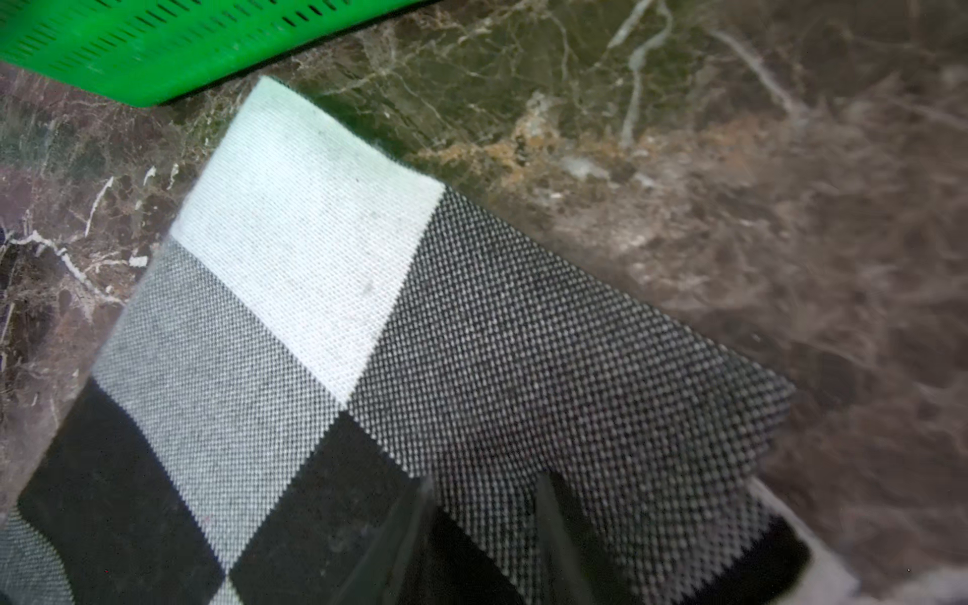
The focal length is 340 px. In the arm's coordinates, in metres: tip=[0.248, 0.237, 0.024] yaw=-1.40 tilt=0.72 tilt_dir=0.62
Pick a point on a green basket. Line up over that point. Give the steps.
Green basket: pixel (139, 51)
Spot straight below the gripper: (485, 494)
Gap right in the picture ~ -0.161 m
Gap up in the picture ~ 0.167 m
Picture right, in the arm's axes = (cos(yaw), sin(yaw)) = (cos(-1.40), sin(-1.40)) = (0.170, -0.985)
Picture up, in the arm's axes = (-sin(yaw), cos(yaw)) = (0.985, 0.170)
Move = gap right * picture right + gap up * picture up = -0.161 * (0.170, -0.985) + 0.167 * (0.985, 0.170) = (0.137, 0.187) m
New position = tip + move = (0.248, 0.237) + (0.137, 0.187) = (0.385, 0.424) m
Length of the move = sqrt(0.137**2 + 0.187**2) = 0.232 m
Lined up before the move (within 0.02 m)? 0.232 >= 0.02, so no
